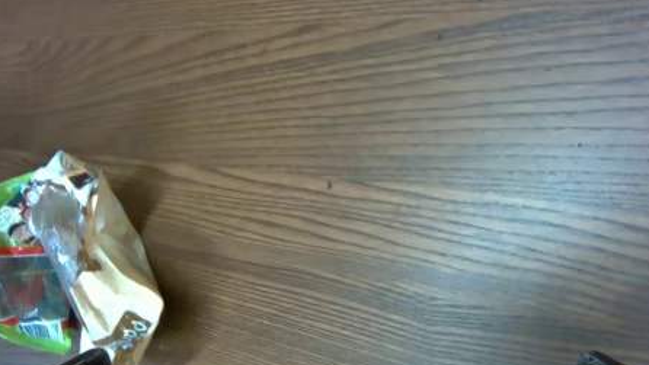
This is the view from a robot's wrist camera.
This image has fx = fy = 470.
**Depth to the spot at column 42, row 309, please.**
Estimated at 43.8 cm.

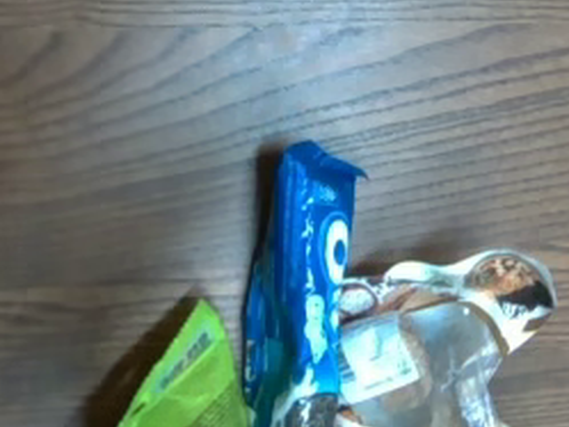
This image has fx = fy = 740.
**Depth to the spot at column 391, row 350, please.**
Estimated at 35.5 cm.

